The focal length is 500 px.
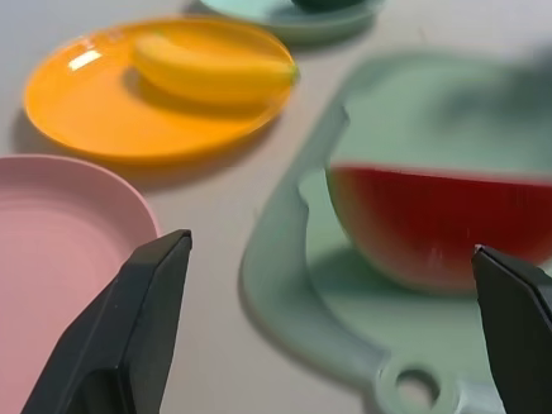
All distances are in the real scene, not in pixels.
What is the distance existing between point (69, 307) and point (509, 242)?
0.692ft

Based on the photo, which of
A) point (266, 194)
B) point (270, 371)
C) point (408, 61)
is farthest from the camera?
point (408, 61)

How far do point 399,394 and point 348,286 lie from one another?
0.06m

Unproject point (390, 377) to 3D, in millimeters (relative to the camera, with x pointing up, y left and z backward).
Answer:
(-72, -48, -206)

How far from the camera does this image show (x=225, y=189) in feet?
1.01

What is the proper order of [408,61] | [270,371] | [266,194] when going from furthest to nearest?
1. [408,61]
2. [266,194]
3. [270,371]

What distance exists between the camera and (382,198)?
0.21 metres

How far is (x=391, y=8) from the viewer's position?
0.50 metres

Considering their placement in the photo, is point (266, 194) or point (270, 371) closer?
point (270, 371)

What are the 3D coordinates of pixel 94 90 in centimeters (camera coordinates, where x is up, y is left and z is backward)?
(9.0, 14.0, -39.2)

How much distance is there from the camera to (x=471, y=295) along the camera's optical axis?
0.24 meters

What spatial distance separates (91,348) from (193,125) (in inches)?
11.31

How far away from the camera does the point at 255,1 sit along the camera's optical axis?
515 millimetres

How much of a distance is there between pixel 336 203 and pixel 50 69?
11.02 inches

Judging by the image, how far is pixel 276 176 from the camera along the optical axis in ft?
1.04

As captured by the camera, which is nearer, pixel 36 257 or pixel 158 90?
pixel 36 257

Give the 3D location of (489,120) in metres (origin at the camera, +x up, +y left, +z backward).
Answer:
(0.062, -0.153, -0.356)

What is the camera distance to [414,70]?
408 millimetres

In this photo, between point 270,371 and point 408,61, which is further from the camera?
point 408,61

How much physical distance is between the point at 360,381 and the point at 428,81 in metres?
0.27

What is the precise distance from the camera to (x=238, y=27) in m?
0.43

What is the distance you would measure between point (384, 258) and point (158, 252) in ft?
0.48

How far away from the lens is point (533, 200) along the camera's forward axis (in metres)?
0.21
